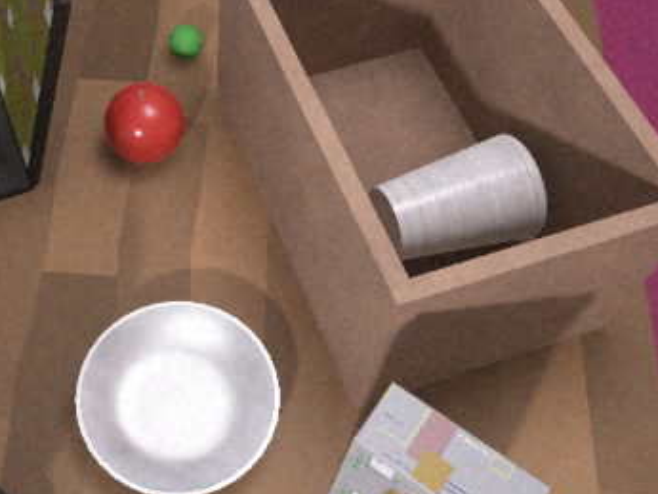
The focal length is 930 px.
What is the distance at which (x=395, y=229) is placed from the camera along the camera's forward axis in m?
0.678

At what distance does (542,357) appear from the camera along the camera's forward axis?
0.709 meters

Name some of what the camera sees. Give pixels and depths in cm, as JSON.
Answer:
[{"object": "cup", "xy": [464, 201], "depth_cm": 67.8}, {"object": "ball", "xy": [185, 42], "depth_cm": 78.2}]

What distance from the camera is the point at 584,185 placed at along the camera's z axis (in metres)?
0.669

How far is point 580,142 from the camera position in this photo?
0.657 m

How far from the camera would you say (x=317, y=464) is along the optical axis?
0.648 meters

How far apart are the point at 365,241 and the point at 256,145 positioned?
8.09 inches

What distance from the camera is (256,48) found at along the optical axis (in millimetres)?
639

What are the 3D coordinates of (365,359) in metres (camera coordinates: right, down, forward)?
(0.022, 0.072, 0.612)

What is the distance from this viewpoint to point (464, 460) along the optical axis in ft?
1.562

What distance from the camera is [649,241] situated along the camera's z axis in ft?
1.939

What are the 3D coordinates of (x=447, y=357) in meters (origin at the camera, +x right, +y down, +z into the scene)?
(0.077, 0.074, 0.646)
